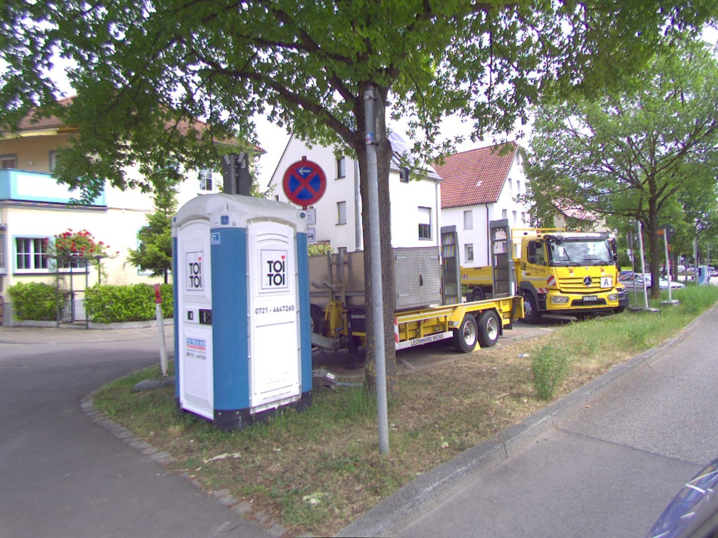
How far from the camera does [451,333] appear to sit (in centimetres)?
840

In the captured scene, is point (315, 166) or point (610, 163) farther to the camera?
point (610, 163)

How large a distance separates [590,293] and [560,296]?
85 cm

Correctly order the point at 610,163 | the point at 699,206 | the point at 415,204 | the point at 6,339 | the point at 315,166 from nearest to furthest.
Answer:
the point at 315,166 < the point at 6,339 < the point at 610,163 < the point at 415,204 < the point at 699,206

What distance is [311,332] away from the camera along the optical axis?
24.3ft

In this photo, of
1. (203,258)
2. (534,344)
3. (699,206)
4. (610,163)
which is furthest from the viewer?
(699,206)

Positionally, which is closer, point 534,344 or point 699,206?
point 534,344

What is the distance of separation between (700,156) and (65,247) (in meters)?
22.1

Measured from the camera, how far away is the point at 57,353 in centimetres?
980

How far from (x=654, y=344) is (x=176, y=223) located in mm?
8171

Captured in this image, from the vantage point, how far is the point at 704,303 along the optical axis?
15.0 m

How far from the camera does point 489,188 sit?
39.4 m

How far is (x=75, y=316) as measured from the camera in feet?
51.4

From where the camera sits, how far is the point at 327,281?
765 cm

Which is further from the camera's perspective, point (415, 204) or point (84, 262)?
point (415, 204)

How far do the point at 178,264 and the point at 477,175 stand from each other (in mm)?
39943

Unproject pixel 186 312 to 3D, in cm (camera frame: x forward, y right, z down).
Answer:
(467, -183, 44)

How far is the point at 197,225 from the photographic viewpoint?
4507 millimetres

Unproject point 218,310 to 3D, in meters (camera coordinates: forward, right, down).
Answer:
(4.20, -1.34, 0.39)

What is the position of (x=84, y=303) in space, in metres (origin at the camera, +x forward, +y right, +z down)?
(13.77, -8.67, 1.04)

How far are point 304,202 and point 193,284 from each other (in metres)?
1.92

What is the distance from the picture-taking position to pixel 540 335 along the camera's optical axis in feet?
32.9

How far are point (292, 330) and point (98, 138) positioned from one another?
3733 mm
